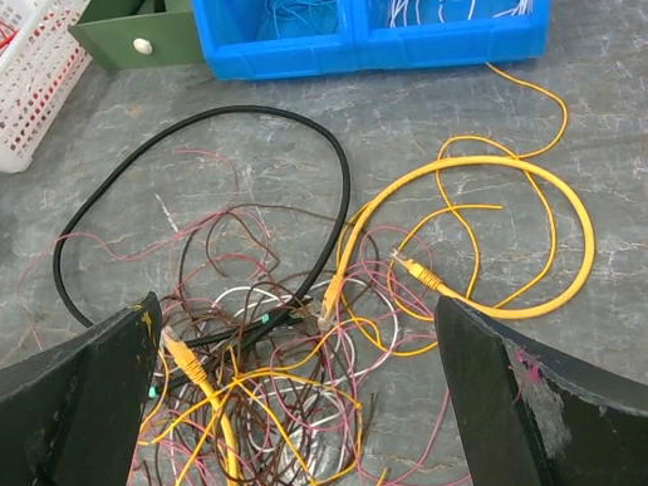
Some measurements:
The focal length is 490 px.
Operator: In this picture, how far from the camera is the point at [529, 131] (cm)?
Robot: About 40.1 cm from the camera.
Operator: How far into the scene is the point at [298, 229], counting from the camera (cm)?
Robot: I'd estimate 41.8 cm.
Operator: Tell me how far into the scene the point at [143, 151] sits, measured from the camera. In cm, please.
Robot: It's 51.5 cm away.
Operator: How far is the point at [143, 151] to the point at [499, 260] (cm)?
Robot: Around 37.2 cm, point to point.
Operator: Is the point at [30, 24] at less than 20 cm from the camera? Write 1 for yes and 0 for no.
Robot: 0
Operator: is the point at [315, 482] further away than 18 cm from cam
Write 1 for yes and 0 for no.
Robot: 1
